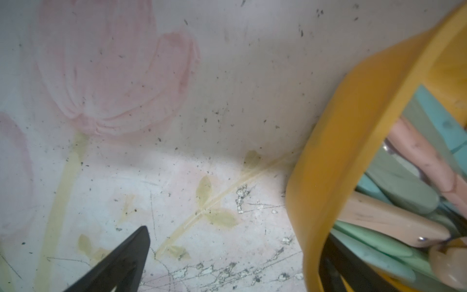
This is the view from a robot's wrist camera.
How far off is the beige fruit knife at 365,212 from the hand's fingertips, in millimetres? Measured from the fingertips, the beige fruit knife at 365,212 is 87 mm away.
